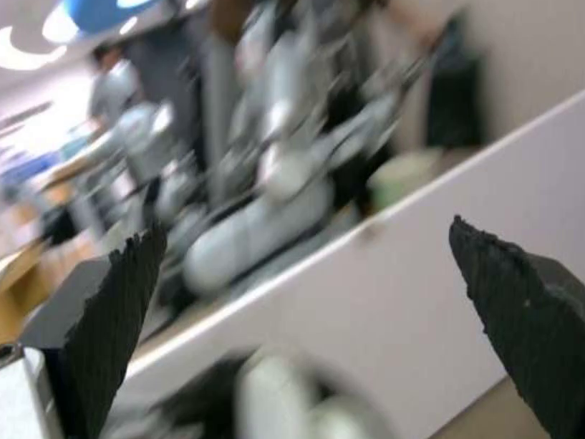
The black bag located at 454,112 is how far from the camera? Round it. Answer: 53 in, roughly.
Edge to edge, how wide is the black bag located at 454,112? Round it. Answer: Roughly 7 in.
